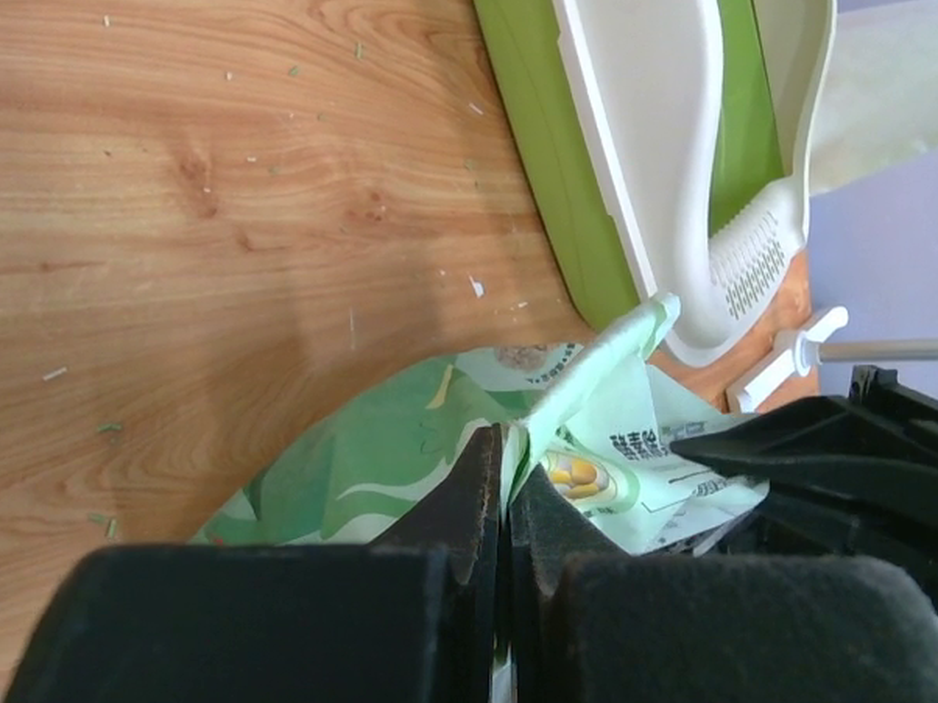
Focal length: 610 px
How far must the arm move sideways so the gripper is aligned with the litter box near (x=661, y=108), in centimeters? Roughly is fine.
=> right by 8 centimeters
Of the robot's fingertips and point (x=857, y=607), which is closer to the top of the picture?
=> the robot's fingertips
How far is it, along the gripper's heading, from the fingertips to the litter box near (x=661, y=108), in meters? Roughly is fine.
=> approximately 0.23 meters
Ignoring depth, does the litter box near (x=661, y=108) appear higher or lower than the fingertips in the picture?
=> higher
